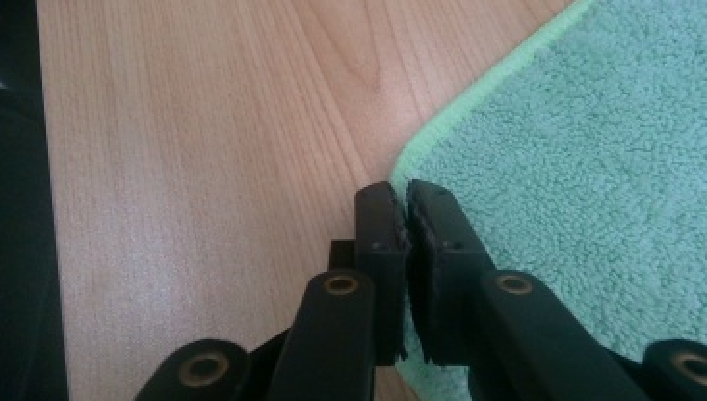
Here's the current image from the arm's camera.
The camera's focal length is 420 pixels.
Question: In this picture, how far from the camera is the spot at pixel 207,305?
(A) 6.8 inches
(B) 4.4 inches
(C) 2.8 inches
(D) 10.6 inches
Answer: B

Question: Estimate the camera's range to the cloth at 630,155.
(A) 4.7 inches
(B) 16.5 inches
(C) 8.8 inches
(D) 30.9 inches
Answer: A

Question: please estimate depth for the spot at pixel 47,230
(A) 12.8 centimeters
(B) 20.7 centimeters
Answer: A

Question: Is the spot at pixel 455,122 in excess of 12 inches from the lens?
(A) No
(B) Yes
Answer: A

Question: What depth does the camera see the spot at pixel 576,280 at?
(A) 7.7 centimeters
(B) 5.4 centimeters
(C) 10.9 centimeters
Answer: C

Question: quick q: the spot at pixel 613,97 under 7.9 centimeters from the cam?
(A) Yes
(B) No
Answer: B

